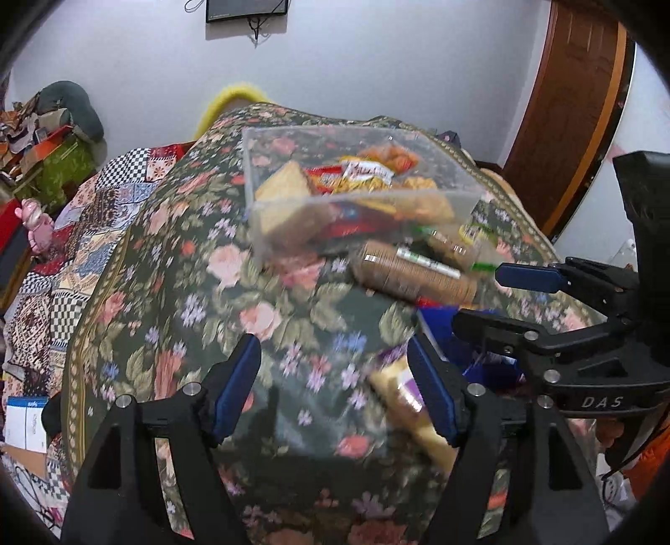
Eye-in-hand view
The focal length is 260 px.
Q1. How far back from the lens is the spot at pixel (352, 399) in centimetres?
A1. I'd say 16.6 cm.

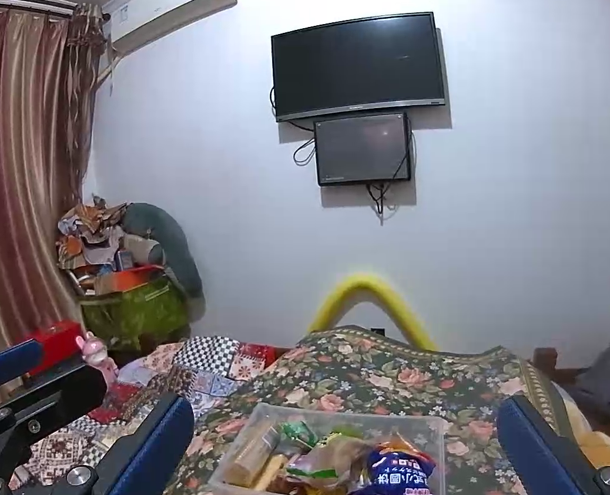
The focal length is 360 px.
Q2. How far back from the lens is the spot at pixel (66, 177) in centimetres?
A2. I'd say 183.9 cm.

